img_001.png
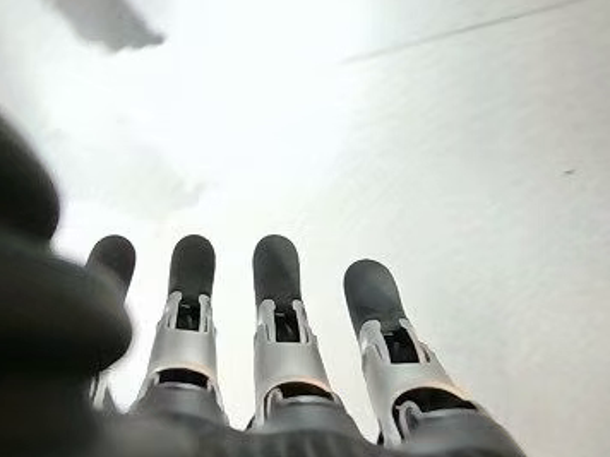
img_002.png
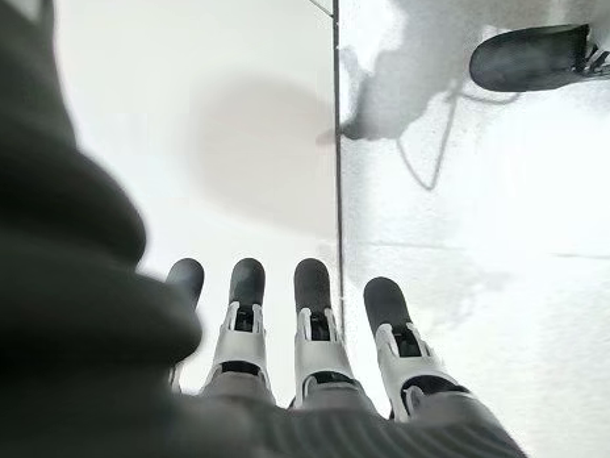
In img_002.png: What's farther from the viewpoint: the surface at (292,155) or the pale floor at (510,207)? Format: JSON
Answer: {"result": "pale floor at (510,207)"}
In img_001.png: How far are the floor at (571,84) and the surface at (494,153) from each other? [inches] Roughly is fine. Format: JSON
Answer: {"result_in": 4}
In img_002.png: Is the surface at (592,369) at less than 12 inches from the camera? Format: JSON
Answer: {"result": false}
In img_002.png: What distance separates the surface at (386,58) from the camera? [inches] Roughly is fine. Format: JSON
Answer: {"result_in": 21}
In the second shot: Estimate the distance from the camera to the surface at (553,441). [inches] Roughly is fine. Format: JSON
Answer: {"result_in": 21}
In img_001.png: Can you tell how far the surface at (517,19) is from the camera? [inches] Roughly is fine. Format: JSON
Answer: {"result_in": 24}
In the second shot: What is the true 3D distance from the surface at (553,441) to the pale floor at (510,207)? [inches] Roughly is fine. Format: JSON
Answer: {"result_in": 12}
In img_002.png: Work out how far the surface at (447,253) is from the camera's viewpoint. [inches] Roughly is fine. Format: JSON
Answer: {"result_in": 21}
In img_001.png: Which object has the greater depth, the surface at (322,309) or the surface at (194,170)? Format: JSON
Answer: {"result": "surface at (322,309)"}
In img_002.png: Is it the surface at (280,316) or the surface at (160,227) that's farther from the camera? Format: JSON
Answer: {"result": "surface at (280,316)"}
